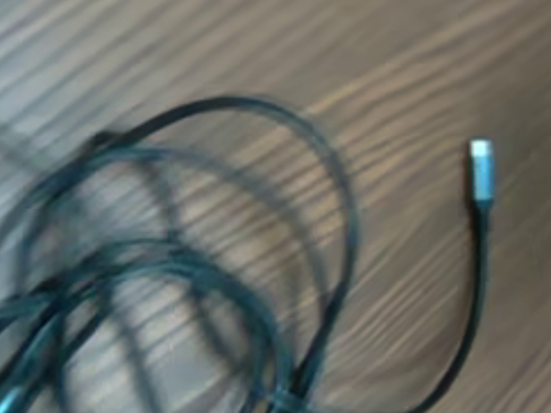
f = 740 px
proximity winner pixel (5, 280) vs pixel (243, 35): Pixel (5, 280).
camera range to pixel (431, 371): 13.8 inches.
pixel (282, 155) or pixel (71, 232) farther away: Pixel (282, 155).
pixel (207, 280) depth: 11.8 inches.
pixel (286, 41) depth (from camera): 12.8 inches.
